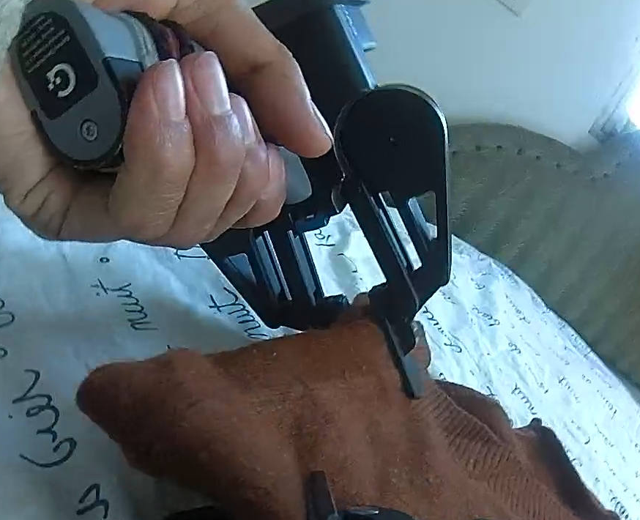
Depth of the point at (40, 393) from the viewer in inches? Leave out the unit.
6
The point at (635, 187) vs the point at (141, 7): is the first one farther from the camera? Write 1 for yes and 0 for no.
1
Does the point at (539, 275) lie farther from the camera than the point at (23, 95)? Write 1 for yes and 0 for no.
1
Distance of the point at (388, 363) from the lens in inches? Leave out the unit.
9
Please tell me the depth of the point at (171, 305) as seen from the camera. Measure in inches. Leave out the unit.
10
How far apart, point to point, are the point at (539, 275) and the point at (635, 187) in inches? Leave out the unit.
12
